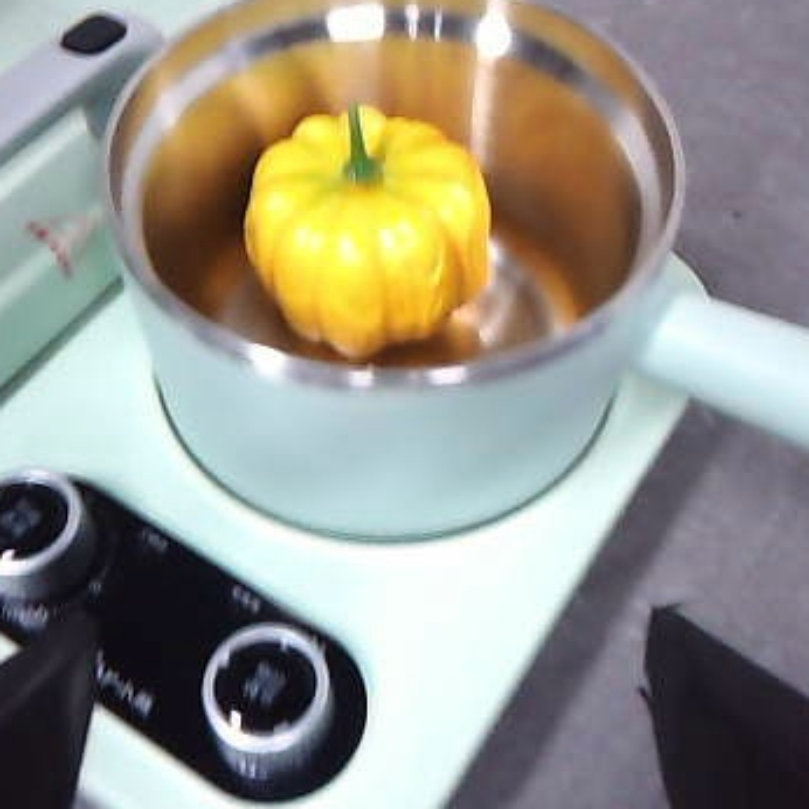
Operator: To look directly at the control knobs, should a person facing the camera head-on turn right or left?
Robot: right
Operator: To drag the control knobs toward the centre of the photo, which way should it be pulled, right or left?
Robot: right
